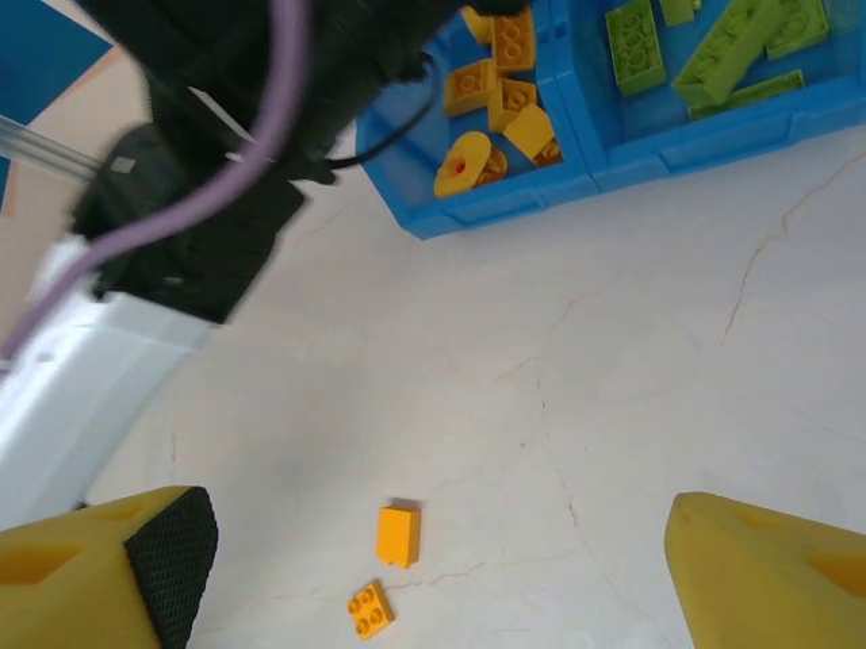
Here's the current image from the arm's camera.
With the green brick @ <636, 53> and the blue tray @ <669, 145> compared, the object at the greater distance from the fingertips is the green brick.
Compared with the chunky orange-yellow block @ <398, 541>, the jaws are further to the right in the image.
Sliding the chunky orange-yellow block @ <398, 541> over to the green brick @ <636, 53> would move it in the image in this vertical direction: up.
